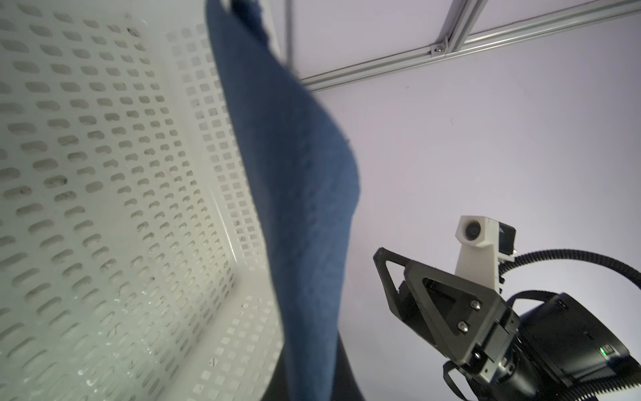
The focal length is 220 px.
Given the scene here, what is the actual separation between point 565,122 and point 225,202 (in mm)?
721

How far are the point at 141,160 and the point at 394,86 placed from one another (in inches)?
23.53

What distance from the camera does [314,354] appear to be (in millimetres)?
71

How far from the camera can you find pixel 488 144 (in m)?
0.55

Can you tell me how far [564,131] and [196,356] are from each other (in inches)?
30.80

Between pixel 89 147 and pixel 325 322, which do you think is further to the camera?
pixel 89 147

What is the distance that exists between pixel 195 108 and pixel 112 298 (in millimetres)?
172

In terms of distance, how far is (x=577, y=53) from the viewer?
49.0cm

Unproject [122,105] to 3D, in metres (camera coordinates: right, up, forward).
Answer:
(-0.146, 0.065, 0.170)

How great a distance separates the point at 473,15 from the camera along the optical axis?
420 millimetres

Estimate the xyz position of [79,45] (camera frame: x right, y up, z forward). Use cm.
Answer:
(-15.4, 9.2, 14.7)

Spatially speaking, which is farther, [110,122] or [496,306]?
[496,306]

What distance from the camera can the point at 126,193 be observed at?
170mm

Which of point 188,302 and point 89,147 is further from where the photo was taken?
point 188,302

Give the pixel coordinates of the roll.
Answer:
(294, 208)

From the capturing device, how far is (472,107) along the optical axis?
0.55 meters

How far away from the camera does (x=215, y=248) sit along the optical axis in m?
0.26

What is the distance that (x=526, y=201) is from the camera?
528 millimetres
